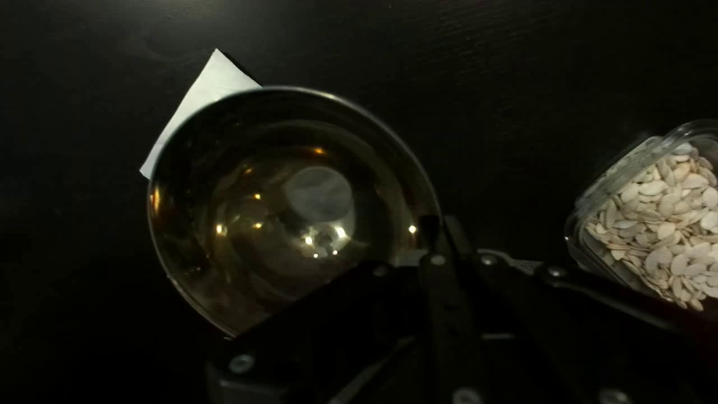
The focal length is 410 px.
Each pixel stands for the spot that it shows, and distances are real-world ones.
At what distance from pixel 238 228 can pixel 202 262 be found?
0.93 inches

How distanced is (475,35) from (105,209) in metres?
0.452

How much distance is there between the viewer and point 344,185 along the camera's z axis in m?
0.205

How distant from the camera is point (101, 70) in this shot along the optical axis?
431mm

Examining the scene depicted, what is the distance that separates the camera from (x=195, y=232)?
0.196 meters

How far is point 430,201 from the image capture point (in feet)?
0.581

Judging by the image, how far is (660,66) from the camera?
34.6 cm

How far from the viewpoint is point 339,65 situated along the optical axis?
38.8cm

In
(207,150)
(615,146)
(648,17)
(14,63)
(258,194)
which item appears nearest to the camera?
(207,150)

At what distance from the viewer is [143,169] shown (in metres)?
0.462

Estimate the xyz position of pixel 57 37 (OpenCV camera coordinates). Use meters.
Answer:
(-0.316, -0.173, 0.428)

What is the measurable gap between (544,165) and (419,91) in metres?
0.137

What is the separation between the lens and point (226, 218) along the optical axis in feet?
0.671

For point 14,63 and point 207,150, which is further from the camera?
point 14,63

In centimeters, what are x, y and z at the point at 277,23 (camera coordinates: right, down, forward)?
(-7.9, -16.9, 38.6)

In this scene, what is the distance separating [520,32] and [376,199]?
0.248m

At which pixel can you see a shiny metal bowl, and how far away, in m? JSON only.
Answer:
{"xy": [269, 168], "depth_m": 0.202}

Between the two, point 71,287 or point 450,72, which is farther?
point 71,287
